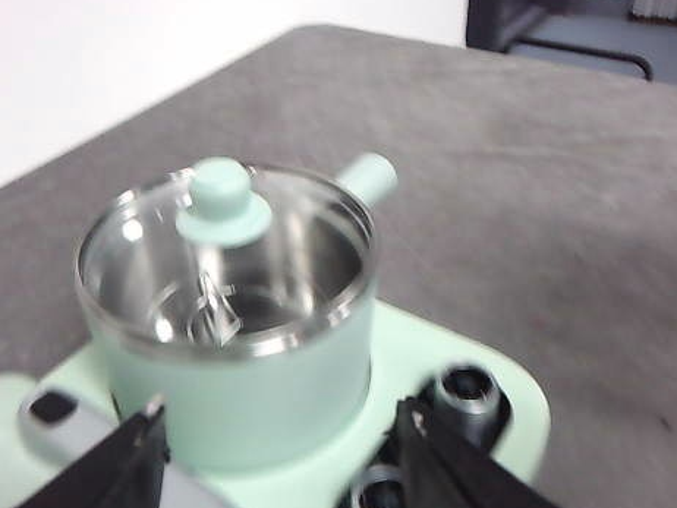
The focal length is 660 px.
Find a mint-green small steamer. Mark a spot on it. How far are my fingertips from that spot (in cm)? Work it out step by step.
Where the fingertips would meet: at (285, 421), depth ≈ 12.3 cm
Mint-green small steamer: at (189, 264), depth ≈ 41.6 cm
Ahead = object depth − fingertip depth = 41.6 − 12.3 = 29.3 cm
Right of the fingertips ≈ -5.8 cm
Down from the fingertips ≈ -2.8 cm
Distance = √(ahead² + right² + down²) = √(29.3² + (-5.8)² + (-2.8)²) = 30.0 cm
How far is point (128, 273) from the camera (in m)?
0.380
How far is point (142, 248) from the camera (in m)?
0.391
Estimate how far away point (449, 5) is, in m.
1.450
